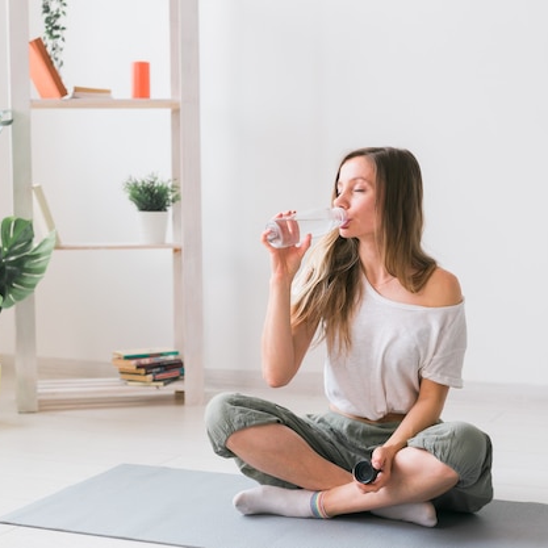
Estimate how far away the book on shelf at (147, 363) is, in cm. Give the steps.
Endpoints: (114, 365), (182, 362)
Actual size ≈ 22.3 cm
Apparent size = √((182 - 114)² + (365 - 362)²) = 68 px
Focal length ≈ 1130 px
Depth = focal length × actual size / apparent size = 1130 × 22.3 / 68 = 370.6 cm
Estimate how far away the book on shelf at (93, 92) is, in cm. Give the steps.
Endpoints: (71, 92), (111, 92)
Actual size ≈ 12.5 cm
Apparent size = 111 - 71 = 40 px
Depth = focal length × actual size / apparent size = 1130 × 12.5 / 40 = 353.1 cm
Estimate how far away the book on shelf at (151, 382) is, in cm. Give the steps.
Endpoints: (121, 379), (181, 380)
Actual size ≈ 19.5 cm
Apparent size = √((181 - 121)² + (380 - 379)²) = 60 px
Depth = focal length × actual size / apparent size = 1130 × 19.5 / 60 = 367.2 cm
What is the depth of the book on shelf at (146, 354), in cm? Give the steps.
Endpoints: (112, 355), (178, 351)
Actual size ≈ 21.9 cm
Apparent size = √((178 - 112)² + (355 - 351)²) = 66 px
Depth = focal length × actual size / apparent size = 1130 × 21.9 / 66 = 375.0 cm
